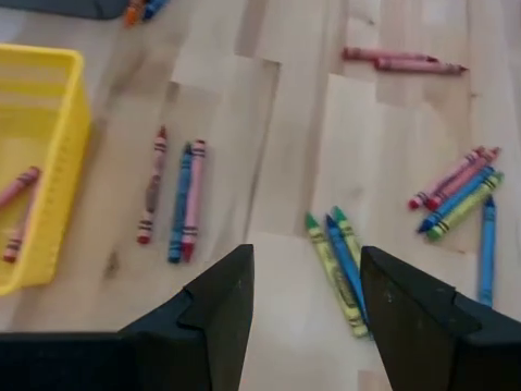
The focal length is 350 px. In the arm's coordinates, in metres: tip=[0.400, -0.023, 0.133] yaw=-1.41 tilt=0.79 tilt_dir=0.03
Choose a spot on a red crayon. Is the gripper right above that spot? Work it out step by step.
Red crayon: pixel (420, 199)
Spot straight below the gripper: (268, 314)
Gap right in the image ~ 0.116 m
Gap up in the image ~ 0.085 m
Image right, in the arm's axes = (cos(yaw), sin(yaw)) = (cos(-1.41), sin(-1.41)) = (0.160, -0.987)
Image up, in the arm's axes = (-sin(yaw), cos(yaw)) = (0.987, 0.160)
Move = gap right * image right + gap up * image up = 0.116 * (0.160, -0.987) + 0.085 * (0.987, 0.160) = (0.102, -0.101) m
Goal = tip + move = (0.400, -0.023) + (0.102, -0.101) = (0.502, -0.124) m
Length of the move = sqrt(0.102**2 + (-0.101)**2) = 0.144 m
Lined up (within 0.02 m)? 0.144 >= 0.02, so no
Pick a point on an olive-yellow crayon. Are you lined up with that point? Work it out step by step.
Olive-yellow crayon: pixel (335, 277)
Spot straight below the gripper: (268, 314)
Gap right in the image ~ 0.045 m
Gap up in the image ~ 0.024 m
Image right, in the arm's axes = (cos(yaw), sin(yaw)) = (cos(-1.41), sin(-1.41)) = (0.160, -0.987)
Image up, in the arm's axes = (-sin(yaw), cos(yaw)) = (0.987, 0.160)
Move = gap right * image right + gap up * image up = 0.045 * (0.160, -0.987) + 0.024 * (0.987, 0.160) = (0.031, -0.041) m
Goal = tip + move = (0.400, -0.023) + (0.031, -0.041) = (0.431, -0.064) m
Length of the move = sqrt(0.031**2 + (-0.041)**2) = 0.051 m
Lined up (within 0.02 m)? 0.051 >= 0.02, so no
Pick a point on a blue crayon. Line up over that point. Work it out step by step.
Blue crayon: pixel (454, 202)
Spot straight below the gripper: (268, 314)
Gap right in the image ~ 0.145 m
Gap up in the image ~ 0.085 m
Image right, in the arm's axes = (cos(yaw), sin(yaw)) = (cos(-1.41), sin(-1.41)) = (0.160, -0.987)
Image up, in the arm's axes = (-sin(yaw), cos(yaw)) = (0.987, 0.160)
Move = gap right * image right + gap up * image up = 0.145 * (0.160, -0.987) + 0.085 * (0.987, 0.160) = (0.107, -0.130) m
Goal = tip + move = (0.400, -0.023) + (0.107, -0.130) = (0.507, -0.153) m
Length of the move = sqrt(0.107**2 + (-0.130)**2) = 0.168 m
Lined up to begin with (within 0.02 m)? 0.168 >= 0.02, so no
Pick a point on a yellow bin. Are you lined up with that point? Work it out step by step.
Yellow bin: pixel (7, 105)
Spot straight below the gripper: (268, 314)
Gap right in the image ~ -0.195 m
Gap up in the image ~ 0.141 m
Image right, in the arm's axes = (cos(yaw), sin(yaw)) = (cos(-1.41), sin(-1.41)) = (0.160, -0.987)
Image up, in the arm's axes = (-sin(yaw), cos(yaw)) = (0.987, 0.160)
Move = gap right * image right + gap up * image up = -0.195 * (0.160, -0.987) + 0.141 * (0.987, 0.160) = (0.108, 0.215) m
Goal = tip + move = (0.400, -0.023) + (0.108, 0.215) = (0.508, 0.192) m
Length of the move = sqrt(0.108**2 + 0.215**2) = 0.241 m
Lined up (within 0.02 m)? 0.241 >= 0.02, so no
